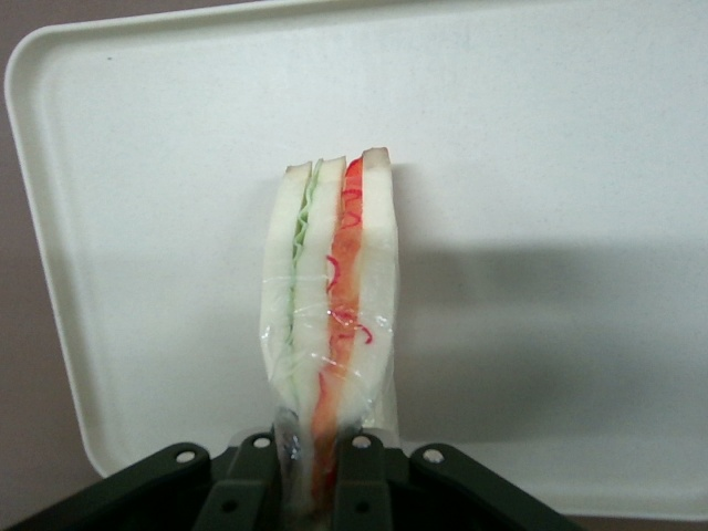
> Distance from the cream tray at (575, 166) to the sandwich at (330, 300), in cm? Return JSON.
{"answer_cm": 14.3}
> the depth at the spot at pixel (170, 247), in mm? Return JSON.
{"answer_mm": 241}
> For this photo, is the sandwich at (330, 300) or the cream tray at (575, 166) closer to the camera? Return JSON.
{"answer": "sandwich"}
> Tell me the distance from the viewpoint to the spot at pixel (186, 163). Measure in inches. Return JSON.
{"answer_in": 9.0}
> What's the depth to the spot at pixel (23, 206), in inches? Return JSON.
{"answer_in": 9.8}
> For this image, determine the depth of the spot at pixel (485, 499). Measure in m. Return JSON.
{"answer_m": 0.093}
